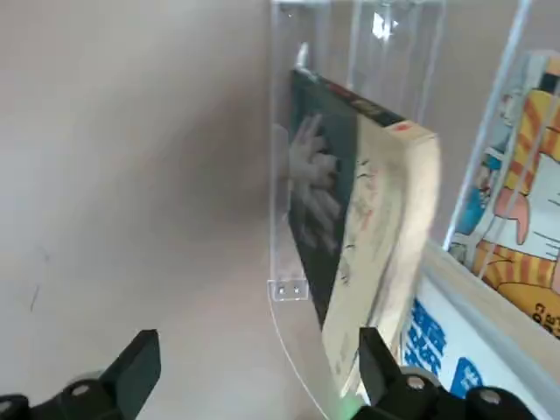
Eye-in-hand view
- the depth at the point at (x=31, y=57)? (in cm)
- I'd say 28.8 cm.
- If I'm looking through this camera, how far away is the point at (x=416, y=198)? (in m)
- Roughly 0.126 m.
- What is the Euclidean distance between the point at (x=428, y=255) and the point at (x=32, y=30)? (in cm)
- Close to 34.9 cm.
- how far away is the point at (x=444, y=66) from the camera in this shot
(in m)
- It's 0.298 m away.
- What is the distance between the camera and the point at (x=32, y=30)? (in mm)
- 278 mm from the camera.
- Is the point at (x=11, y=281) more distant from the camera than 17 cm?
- Yes
